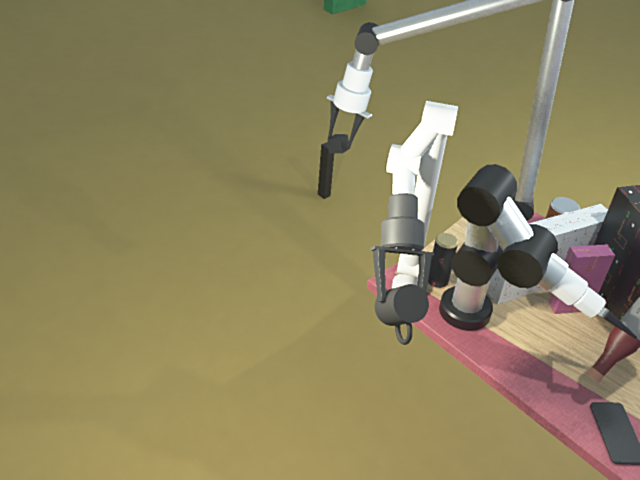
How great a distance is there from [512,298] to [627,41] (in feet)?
11.322

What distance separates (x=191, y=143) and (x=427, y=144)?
213.9 centimetres

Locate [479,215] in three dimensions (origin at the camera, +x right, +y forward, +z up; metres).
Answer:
(0.317, 1.407, 0.049)

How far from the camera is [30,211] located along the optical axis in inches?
110.53

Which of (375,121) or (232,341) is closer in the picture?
(232,341)

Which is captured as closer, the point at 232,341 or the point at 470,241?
the point at 470,241

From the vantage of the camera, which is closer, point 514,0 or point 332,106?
point 514,0

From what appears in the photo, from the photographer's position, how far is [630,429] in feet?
4.604

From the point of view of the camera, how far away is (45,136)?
322.4 cm

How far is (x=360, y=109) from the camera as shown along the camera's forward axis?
171.3 cm

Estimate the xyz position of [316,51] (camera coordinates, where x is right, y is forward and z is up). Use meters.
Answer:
(-0.020, 4.075, 1.085)

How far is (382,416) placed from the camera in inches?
85.08

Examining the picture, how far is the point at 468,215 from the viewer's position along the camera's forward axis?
142.1cm

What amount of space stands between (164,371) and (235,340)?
10.02 inches

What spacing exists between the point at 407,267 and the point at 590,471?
968mm

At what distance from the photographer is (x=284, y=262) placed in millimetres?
2670

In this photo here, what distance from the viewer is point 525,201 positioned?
5.824ft
